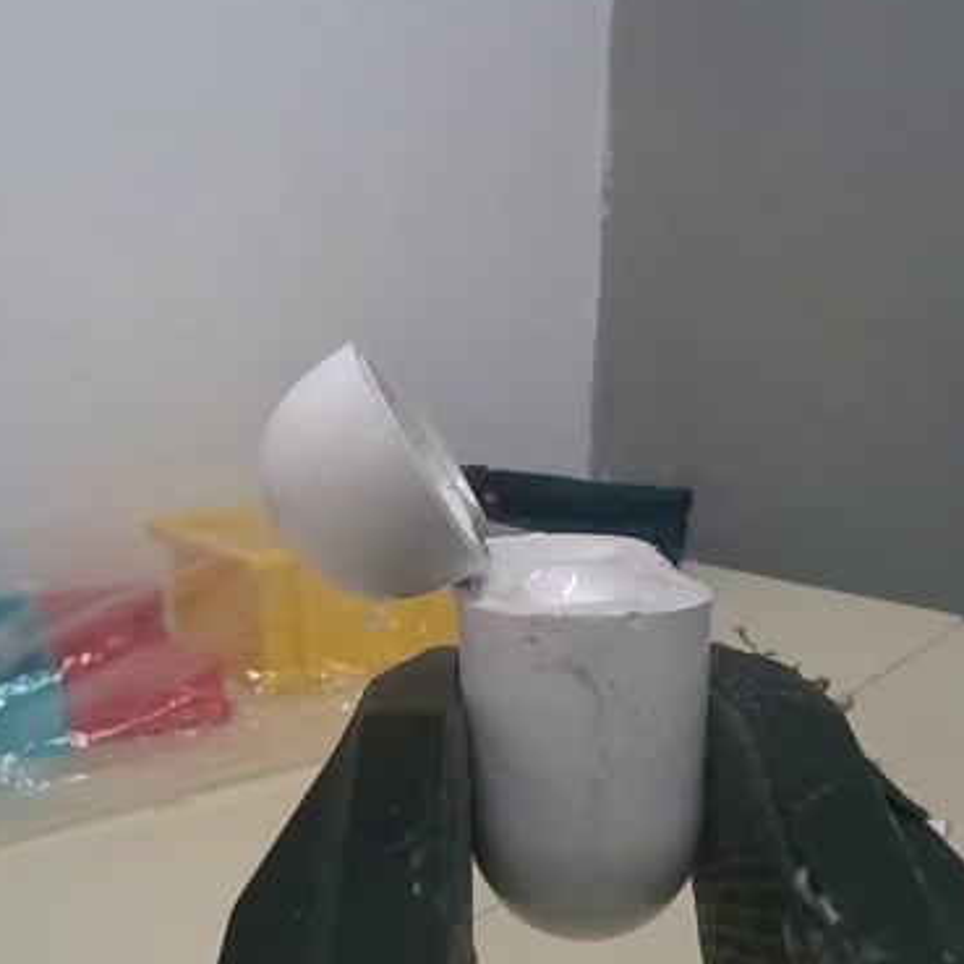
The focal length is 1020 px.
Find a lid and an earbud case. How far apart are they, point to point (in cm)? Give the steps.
Lid: at (364, 476), depth ≈ 7.8 cm
Earbud case: at (589, 722), depth ≈ 7.5 cm
Difference across the image ≈ 2.5 cm
Depth difference = 7.8 - 7.5 = 0.3 cm
Straight-line distance = √(difference across the image² + depth difference²) = √(2.5² + 0.3²) = 2.5 cm
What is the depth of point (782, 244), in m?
0.829
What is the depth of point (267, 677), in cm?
51.7
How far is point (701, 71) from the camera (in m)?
0.846
